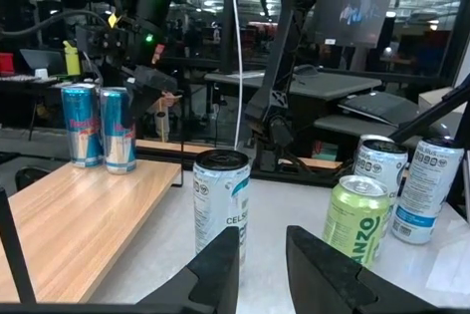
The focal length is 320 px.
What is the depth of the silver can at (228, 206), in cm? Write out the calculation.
True span ≈ 5.3 cm
Endpoints: (194, 206), (247, 206)
Span in pixels = 247 - 194 = 53 px
Depth = focal length × true span / span in pixels = 320 × 5.3 / 53 = 32.0 cm
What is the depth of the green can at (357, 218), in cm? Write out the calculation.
True span ≈ 5.9 cm
Endpoints: (329, 208), (381, 227)
Span in pixels = √((381 - 329)² + (227 - 208)²) = 55 px
Depth = focal length × true span / span in pixels = 320 × 5.9 / 55 = 34.3 cm
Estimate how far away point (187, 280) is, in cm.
6.8
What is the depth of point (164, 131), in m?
2.679
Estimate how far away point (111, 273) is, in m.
0.385
